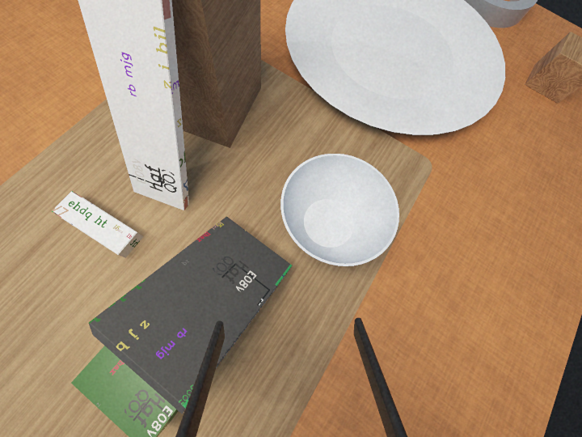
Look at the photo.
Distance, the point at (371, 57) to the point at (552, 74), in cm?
21.2 cm.

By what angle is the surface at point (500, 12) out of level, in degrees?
89°.

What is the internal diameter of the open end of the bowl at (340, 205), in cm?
9.1 cm.

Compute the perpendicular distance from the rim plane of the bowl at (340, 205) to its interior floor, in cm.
4.2 cm.

